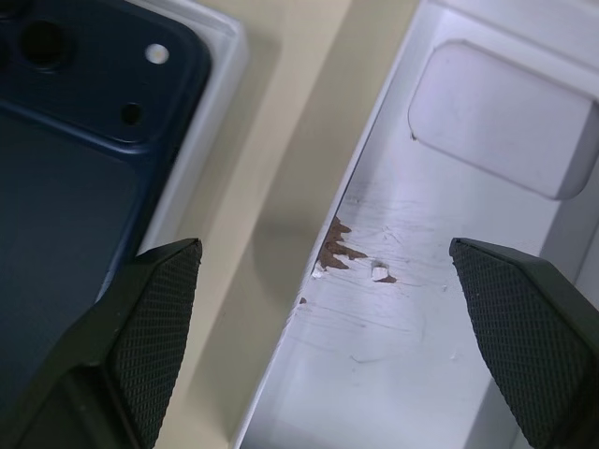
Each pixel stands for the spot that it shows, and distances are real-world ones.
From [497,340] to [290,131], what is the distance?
9.6 centimetres

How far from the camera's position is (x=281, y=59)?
0.138 m

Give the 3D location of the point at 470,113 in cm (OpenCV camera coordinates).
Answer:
(6.9, -4.4, 14.5)

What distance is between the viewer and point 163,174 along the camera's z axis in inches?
4.50

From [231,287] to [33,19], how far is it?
0.344 ft

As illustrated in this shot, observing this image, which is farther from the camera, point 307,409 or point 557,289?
point 307,409

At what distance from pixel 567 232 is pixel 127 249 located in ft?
0.533

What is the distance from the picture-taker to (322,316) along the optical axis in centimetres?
14.0

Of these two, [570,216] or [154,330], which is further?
[570,216]

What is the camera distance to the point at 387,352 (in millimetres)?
141

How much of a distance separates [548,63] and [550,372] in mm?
131

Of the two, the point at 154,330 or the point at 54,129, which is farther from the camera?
the point at 54,129

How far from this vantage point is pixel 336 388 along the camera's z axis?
140 millimetres

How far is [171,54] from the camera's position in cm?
11.1

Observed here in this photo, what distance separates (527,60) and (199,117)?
0.421 feet

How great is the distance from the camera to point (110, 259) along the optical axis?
0.363 feet

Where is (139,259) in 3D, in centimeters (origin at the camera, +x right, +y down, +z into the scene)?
(-3.4, 0.8, 8.0)

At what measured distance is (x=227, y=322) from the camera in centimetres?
13.4

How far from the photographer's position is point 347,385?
0.140 metres

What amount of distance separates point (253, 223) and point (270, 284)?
0.078ft

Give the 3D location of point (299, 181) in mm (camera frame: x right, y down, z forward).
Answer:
(2, -16, 138)
